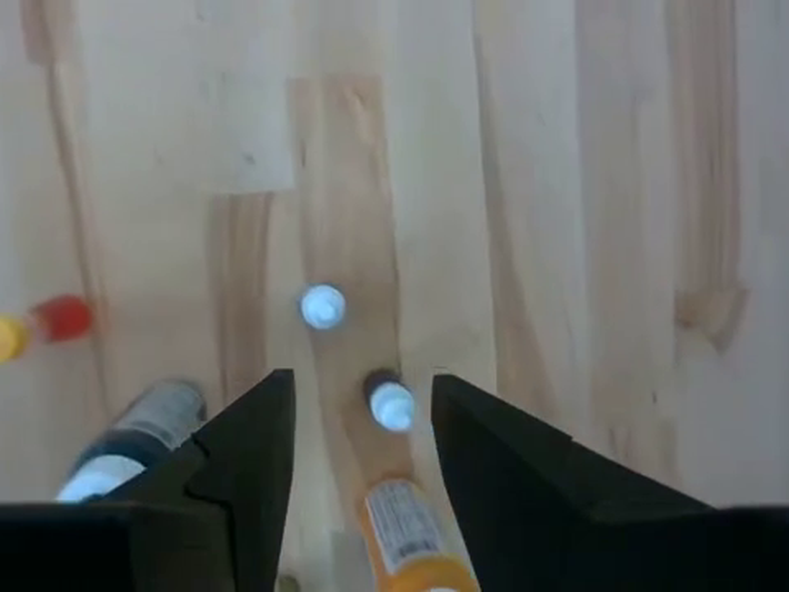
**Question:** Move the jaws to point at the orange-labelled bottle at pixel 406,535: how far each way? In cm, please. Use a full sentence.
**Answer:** Getting the TCP in line with the orange-labelled bottle at pixel 406,535 takes 2.5 cm right and 10.1 cm down.

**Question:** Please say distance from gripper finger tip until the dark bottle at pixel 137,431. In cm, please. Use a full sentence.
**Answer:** The distance separating the dark bottle at pixel 137,431 from the fingertips is 10.7 cm.

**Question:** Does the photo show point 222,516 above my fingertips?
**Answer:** No.

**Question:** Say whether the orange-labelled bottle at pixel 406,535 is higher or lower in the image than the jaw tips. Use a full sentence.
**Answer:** In the image, the orange-labelled bottle at pixel 406,535 appears lower than the jaw tips.

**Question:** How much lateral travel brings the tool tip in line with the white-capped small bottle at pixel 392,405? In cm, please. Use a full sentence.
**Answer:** Laterally, the white-capped small bottle at pixel 392,405 lies away from the gripper tips by 2.0 cm right.

